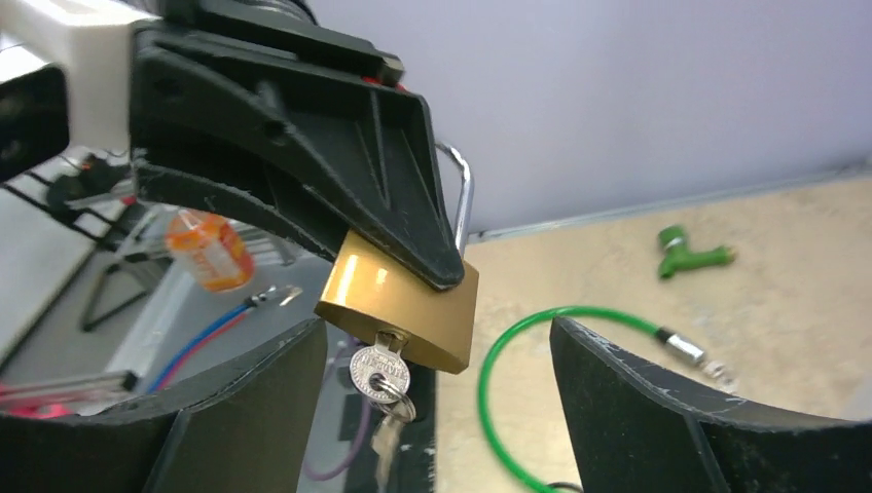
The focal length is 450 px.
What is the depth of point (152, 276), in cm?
118.2
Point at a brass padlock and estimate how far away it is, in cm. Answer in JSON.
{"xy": [376, 298], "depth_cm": 14.9}
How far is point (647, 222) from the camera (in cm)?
72.8
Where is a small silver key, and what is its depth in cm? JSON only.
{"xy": [376, 362], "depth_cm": 14.3}
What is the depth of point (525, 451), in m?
0.51
